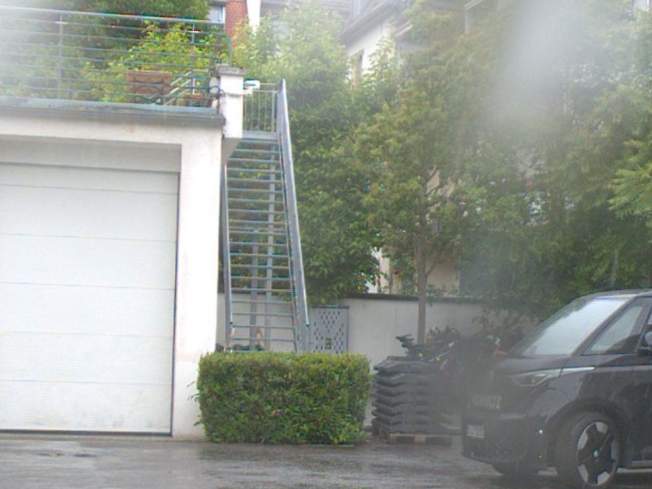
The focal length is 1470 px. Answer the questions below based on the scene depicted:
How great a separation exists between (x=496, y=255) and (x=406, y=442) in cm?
1079

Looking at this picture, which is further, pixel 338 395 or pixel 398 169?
pixel 398 169

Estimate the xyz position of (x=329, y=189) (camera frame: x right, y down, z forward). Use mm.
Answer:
(89, -1055, 29833)

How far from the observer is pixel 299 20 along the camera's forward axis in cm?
3296

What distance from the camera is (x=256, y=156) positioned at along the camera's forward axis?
2704 centimetres

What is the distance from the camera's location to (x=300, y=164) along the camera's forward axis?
101 feet

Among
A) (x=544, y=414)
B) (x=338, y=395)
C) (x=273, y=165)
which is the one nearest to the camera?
(x=544, y=414)

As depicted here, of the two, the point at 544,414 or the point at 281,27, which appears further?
the point at 281,27

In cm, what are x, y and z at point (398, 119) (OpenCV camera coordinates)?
(130, -214, 2661)

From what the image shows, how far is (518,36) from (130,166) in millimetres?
9915

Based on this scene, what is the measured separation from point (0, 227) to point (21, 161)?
0.86 metres

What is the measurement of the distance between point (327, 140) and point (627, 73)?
6.37m

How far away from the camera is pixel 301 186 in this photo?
100ft

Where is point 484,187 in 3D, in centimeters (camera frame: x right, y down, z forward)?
(271, -93, 2511)

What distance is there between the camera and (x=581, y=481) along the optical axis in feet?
44.4

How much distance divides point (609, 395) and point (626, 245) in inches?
509

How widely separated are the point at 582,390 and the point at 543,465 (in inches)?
30.1

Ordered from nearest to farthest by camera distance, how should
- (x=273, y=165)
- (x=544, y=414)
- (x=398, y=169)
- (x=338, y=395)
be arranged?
1. (x=544, y=414)
2. (x=338, y=395)
3. (x=398, y=169)
4. (x=273, y=165)

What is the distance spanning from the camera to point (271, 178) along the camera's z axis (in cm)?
2662

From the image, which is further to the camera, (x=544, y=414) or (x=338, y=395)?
(x=338, y=395)

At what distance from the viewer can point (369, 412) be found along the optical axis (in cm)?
2032

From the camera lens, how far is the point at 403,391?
58.8 ft

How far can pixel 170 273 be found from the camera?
65.5 ft
